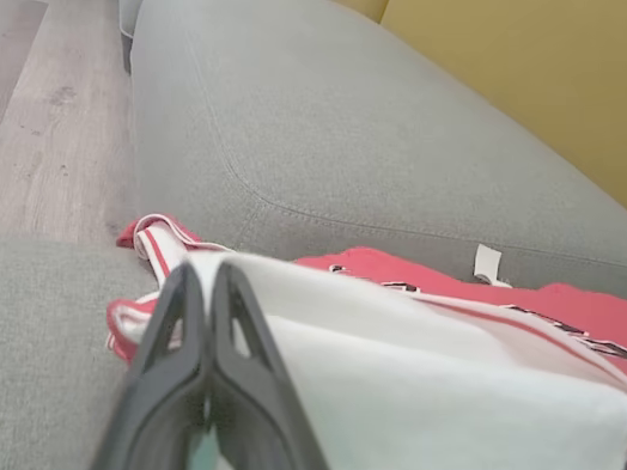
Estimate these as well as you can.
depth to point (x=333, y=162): 58 centimeters
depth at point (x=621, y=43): 91 centimeters
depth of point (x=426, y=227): 58 centimeters
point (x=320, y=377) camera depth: 11 centimeters
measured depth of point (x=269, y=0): 115 centimeters
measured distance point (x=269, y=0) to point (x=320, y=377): 115 centimeters
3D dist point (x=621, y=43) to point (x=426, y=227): 54 centimeters
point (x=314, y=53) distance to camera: 86 centimeters
